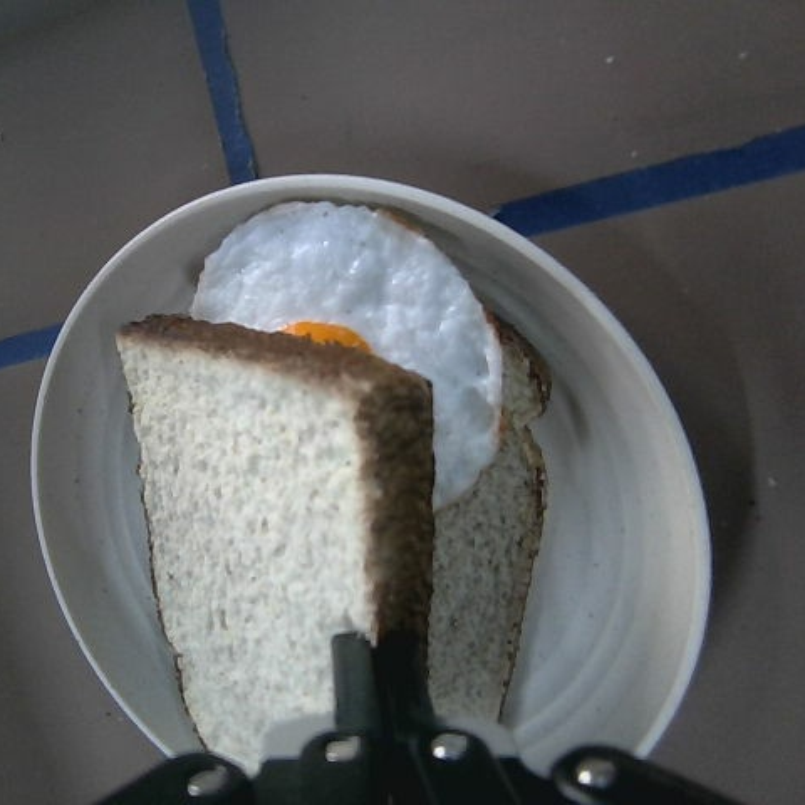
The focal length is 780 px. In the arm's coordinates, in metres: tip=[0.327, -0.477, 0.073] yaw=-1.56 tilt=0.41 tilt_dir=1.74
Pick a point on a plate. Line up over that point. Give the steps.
Plate: at (614, 554)
Spot straight below the gripper: (433, 594)
Gap right in the image: about 0.042 m
Gap up in the image: about 0.007 m
Image right, in the arm's axes = (cos(yaw), sin(yaw)) = (cos(-1.56), sin(-1.56)) = (0.011, -1.000)
Image up, in the arm's axes = (-sin(yaw), cos(yaw)) = (1.000, 0.011)
Move = gap right * image right + gap up * image up = 0.042 * (0.011, -1.000) + 0.007 * (1.000, 0.011) = (0.007, -0.042) m
Goal = tip + move = (0.327, -0.477) + (0.007, -0.042) = (0.334, -0.519) m
Distance to move = sqrt(0.007^2 + (-0.042)^2) = 0.043 m
Lined up to begin with (within 0.02 m)? 0.043 >= 0.02, so no
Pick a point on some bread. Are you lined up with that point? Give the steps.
Bread: at (262, 554)
Spot straight below the gripper: (433, 594)
Gap right in the image: about -0.025 m
Gap up in the image: about 0.023 m
Image right, in the arm's axes = (cos(yaw), sin(yaw)) = (cos(-1.56), sin(-1.56)) = (0.011, -1.000)
Image up, in the arm's axes = (-sin(yaw), cos(yaw)) = (1.000, 0.011)
Move = gap right * image right + gap up * image up = -0.025 * (0.011, -1.000) + 0.023 * (1.000, 0.011) = (0.023, 0.025) m
Goal = tip + move = (0.327, -0.477) + (0.023, 0.025) = (0.350, -0.452) m
Distance to move = sqrt(0.023^2 + 0.025^2) = 0.034 m
Lined up (within 0.02 m)? 0.034 >= 0.02, so no
